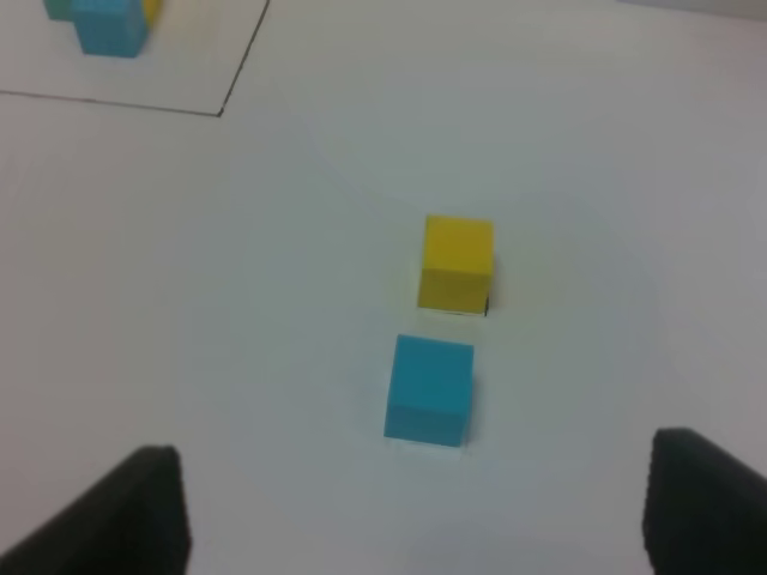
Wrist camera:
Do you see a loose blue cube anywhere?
yes
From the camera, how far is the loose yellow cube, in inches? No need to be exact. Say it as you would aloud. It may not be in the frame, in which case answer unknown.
sixteen inches
